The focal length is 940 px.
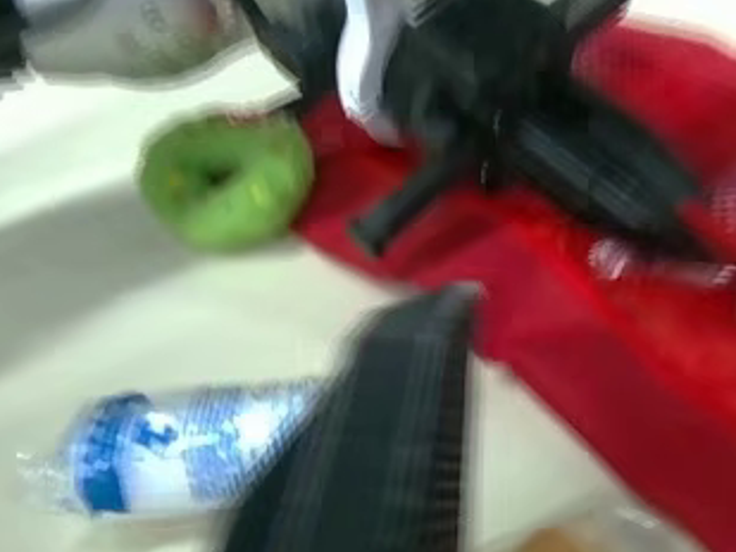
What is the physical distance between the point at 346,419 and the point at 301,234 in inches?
10.35

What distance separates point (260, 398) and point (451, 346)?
172 mm

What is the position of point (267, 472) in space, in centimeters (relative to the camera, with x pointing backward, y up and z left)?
(-6.9, -1.4, 0.7)

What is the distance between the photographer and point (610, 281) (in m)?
0.263

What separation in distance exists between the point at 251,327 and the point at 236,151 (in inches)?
2.65

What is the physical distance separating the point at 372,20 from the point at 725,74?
0.140 m

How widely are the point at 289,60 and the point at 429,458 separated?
256 millimetres

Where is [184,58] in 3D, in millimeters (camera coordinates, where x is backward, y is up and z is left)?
(-317, 71, 59)

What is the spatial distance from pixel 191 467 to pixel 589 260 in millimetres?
123

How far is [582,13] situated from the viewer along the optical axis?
261 millimetres

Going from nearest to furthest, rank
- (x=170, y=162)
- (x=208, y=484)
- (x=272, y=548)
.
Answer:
(x=272, y=548) → (x=208, y=484) → (x=170, y=162)

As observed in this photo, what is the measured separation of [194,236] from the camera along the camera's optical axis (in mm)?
336

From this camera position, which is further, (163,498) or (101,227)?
(101,227)

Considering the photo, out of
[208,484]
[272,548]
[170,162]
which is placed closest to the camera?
[272,548]

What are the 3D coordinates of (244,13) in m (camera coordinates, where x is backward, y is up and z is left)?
(-0.298, 0.082, 0.038)

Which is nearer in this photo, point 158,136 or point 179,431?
point 179,431

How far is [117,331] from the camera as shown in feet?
1.033

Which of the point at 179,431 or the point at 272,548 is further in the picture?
the point at 179,431

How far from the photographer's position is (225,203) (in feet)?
1.088

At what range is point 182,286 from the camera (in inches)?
12.84

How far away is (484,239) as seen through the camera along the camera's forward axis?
11.42 inches

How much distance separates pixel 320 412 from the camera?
0.072 metres

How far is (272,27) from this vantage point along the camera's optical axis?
0.979ft
